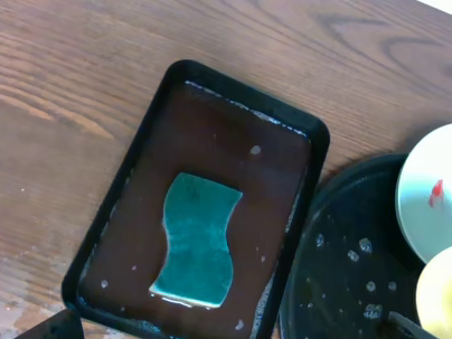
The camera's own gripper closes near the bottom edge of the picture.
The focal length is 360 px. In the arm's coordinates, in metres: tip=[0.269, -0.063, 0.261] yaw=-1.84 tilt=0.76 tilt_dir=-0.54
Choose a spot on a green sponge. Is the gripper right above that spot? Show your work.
Green sponge: at (195, 237)
Spot straight below the gripper: (161, 309)
Gap right in the picture ~ 0.028 m
Gap up in the picture ~ 0.068 m
Picture right, in the arm's axes = (cos(yaw), sin(yaw)) = (cos(-1.84), sin(-1.84)) = (-0.266, -0.964)
Picture up, in the arm's axes = (-sin(yaw), cos(yaw)) = (0.964, -0.266)
Move = gap right * picture right + gap up * picture up = 0.028 * (-0.266, -0.964) + 0.068 * (0.964, -0.266) = (0.058, -0.045) m
Goal = tip + move = (0.269, -0.063) + (0.058, -0.045) = (0.327, -0.108) m
Distance to move = sqrt(0.058**2 + (-0.045)**2) = 0.073 m
Lined up (within 0.02 m)? 0.073 >= 0.02, so no
